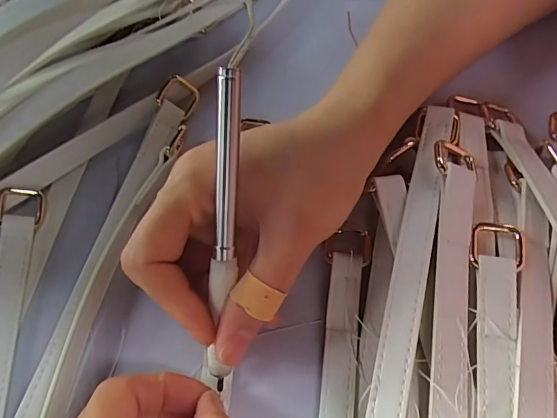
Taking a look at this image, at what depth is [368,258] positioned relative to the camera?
22.2 centimetres

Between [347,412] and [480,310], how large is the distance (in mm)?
72

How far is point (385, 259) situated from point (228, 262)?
8.7cm

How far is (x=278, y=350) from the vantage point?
211 mm

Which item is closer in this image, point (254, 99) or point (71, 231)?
point (71, 231)

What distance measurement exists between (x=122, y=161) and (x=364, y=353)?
178mm

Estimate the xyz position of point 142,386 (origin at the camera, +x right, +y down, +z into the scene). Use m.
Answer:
(-0.055, 0.072, 0.179)

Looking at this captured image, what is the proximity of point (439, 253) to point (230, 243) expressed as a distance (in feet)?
0.306

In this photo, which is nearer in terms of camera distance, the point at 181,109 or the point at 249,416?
the point at 249,416

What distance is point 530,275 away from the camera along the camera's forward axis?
19.3 centimetres

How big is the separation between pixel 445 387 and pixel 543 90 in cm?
19.3

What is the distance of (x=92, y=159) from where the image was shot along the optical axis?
0.860 ft

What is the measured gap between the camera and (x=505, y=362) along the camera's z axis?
0.178 meters

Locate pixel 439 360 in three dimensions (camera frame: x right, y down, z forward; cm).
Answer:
(6.5, 6.1, 17.9)

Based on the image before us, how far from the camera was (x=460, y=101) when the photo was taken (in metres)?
0.258

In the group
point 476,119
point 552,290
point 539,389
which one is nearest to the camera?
point 539,389

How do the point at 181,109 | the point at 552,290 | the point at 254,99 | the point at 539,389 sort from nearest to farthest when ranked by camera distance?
1. the point at 539,389
2. the point at 552,290
3. the point at 181,109
4. the point at 254,99

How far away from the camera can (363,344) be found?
0.670 ft

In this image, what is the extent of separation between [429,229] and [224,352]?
104 mm

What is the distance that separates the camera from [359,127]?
198 millimetres

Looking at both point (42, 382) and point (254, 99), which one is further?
point (254, 99)

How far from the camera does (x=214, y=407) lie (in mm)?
177

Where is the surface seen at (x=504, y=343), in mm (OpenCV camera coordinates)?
(93, 55, 181)
